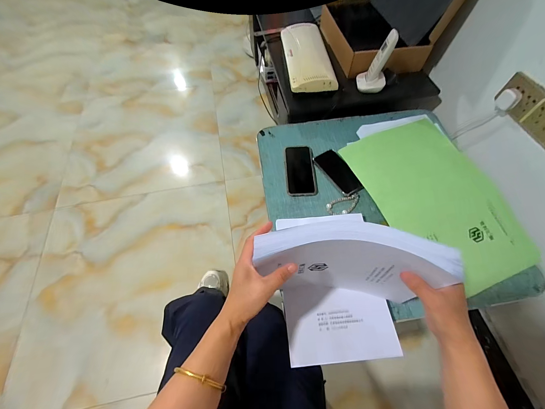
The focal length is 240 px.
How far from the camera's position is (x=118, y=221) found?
108.5 centimetres

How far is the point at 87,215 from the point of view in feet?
3.580

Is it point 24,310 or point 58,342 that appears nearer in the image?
point 58,342

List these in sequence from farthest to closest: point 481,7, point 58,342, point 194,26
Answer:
1. point 194,26
2. point 58,342
3. point 481,7

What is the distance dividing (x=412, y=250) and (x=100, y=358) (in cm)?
104.7

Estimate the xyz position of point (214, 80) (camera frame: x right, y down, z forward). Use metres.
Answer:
(-0.390, -0.832, 1.639)

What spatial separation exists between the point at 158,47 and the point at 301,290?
2258 millimetres

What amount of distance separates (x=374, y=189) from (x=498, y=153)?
40.7cm

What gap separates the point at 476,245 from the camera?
57.4 cm

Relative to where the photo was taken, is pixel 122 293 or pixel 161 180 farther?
pixel 161 180

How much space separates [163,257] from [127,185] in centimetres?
47.5

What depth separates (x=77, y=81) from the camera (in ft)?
5.264

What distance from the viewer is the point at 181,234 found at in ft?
3.562

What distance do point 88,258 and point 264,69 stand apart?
1.336 metres

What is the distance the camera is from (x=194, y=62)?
193.3cm

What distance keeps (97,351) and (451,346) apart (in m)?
1.051

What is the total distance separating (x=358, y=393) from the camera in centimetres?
80.9

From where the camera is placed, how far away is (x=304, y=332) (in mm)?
474

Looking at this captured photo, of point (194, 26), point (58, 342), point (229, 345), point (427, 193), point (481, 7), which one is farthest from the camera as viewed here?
point (194, 26)

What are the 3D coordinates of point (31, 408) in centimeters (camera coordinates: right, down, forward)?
(-77.8, 65.7, 78.6)

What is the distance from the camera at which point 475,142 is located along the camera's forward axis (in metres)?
0.765

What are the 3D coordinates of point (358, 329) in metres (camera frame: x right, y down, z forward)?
(0.169, 0.245, 0.479)
